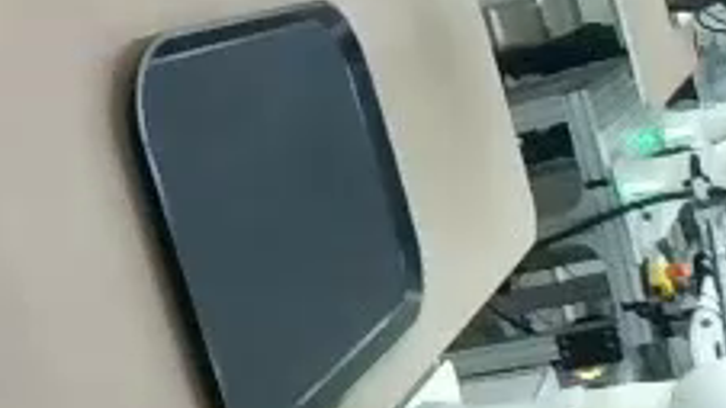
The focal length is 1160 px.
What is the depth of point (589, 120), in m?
2.57
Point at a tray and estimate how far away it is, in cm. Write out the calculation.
Location: (261, 123)
Edge pixels: (226, 24), (339, 402)
Size in pixels = sqrt((339 - 226)^2 + (402 - 24)^2) = 395 px
Actual size ≈ 26.4 cm
Depth = focal length * actual size / size in pixels = 1160 * 26.4 / 395 = 77.5 cm
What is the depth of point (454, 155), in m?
1.10
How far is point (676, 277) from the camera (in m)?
2.64
